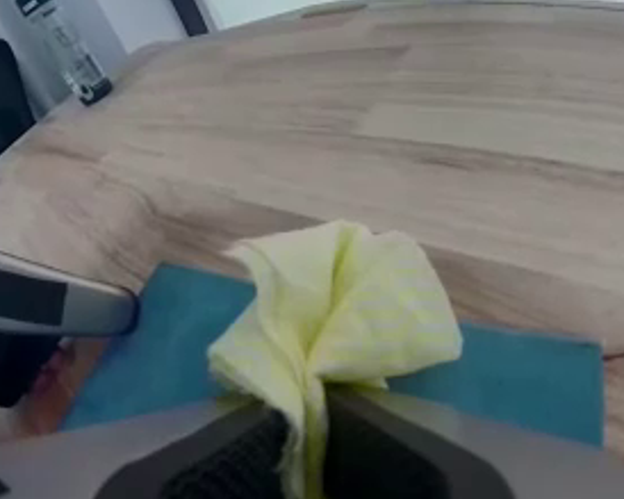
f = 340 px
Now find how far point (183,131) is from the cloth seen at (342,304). Around 286 millimetres.
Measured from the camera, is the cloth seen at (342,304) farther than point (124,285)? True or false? False.
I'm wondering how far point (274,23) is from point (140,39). I'd say 733 millimetres.
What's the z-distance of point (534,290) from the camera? 126 millimetres from the camera.
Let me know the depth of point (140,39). Looks like 935 millimetres.
